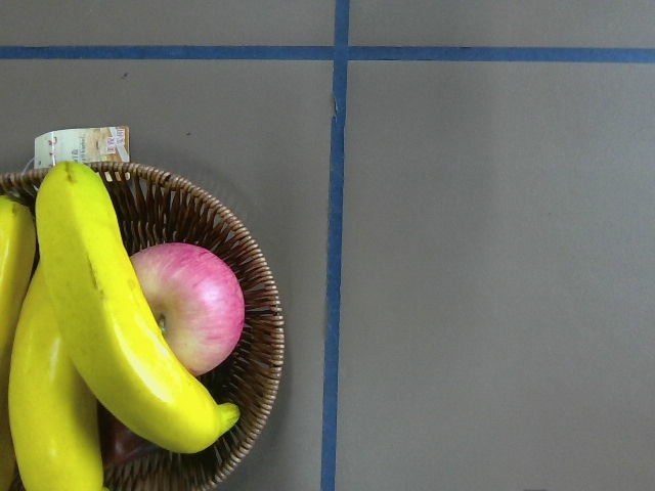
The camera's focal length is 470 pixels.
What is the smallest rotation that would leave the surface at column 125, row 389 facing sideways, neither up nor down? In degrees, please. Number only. 76
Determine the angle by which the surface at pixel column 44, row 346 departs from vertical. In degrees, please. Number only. 71
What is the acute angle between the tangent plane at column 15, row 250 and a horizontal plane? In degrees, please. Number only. 60
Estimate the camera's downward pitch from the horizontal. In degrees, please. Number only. 87
